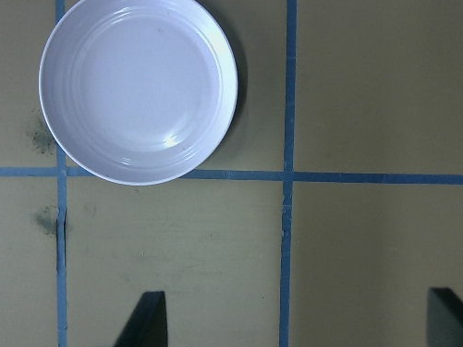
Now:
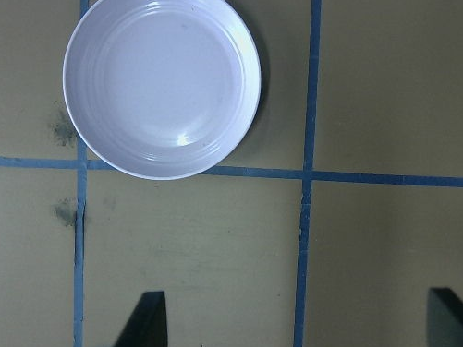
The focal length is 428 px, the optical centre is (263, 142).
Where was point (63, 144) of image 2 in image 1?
[42, 152]
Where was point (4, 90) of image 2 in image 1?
out of view
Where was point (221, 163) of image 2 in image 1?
[200, 167]
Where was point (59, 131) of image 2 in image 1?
[38, 139]
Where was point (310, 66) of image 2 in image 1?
[288, 67]
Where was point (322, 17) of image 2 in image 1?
[297, 18]
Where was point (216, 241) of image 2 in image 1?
[199, 245]
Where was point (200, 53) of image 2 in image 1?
[177, 57]
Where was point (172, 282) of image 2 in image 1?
[156, 288]
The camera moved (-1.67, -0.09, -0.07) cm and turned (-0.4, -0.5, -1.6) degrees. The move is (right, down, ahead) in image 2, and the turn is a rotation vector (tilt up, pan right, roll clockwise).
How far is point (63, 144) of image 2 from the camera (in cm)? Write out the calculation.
Match in image 1: (42, 152)
Lens distortion: small
Corrected for the turn = (42, 152) rotated by (0.4, 0.5, 1.6) degrees = (47, 143)
Parallax in x = 47 - 63 = -16 px
Pixels from centre = 47 - 263 = -216 px
Depth = (focal length · move right - pixels from centre · move ahead) / parallax = (428 · (-1.67) - (-216) · (-0.07)) / (-16) = (-714.76 - 15.12) / (-16) = -729.88 / (-16) = 45.6 cm
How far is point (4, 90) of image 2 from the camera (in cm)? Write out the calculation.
Match in image 1: out of view, so can't triangulate
Depth ≈ 45.3 cm
